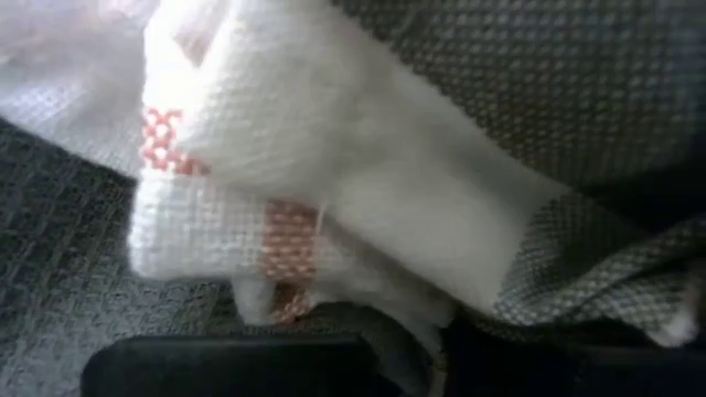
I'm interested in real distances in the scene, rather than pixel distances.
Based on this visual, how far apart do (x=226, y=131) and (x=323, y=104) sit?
0.69 inches

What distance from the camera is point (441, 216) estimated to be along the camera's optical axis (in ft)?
0.214

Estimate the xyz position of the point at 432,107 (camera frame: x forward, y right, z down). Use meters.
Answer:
(0.061, 0.013, -0.016)

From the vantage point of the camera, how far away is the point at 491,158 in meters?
0.063

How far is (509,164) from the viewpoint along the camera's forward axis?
0.064m

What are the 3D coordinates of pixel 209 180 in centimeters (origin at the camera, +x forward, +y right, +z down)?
(6.5, -2.7, -0.4)

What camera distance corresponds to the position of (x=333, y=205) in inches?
2.67

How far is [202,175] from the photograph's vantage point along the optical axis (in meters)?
0.064

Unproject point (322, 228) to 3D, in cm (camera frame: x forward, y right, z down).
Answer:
(6.8, -0.6, 0.5)

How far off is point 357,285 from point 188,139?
41 millimetres

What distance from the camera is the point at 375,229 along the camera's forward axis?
0.066 metres

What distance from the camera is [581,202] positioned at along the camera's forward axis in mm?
64

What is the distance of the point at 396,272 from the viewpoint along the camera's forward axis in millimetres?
70

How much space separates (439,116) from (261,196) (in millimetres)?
35

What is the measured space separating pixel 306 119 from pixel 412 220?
0.026 metres

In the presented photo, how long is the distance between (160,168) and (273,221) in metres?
0.022

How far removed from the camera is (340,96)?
6.2 centimetres
